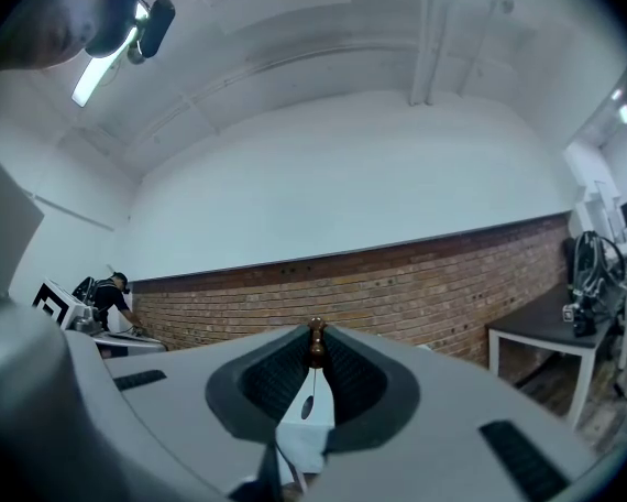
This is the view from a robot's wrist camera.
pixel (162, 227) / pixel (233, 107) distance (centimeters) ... 149.8
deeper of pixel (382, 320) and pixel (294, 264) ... pixel (294, 264)
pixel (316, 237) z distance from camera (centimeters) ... 103.1
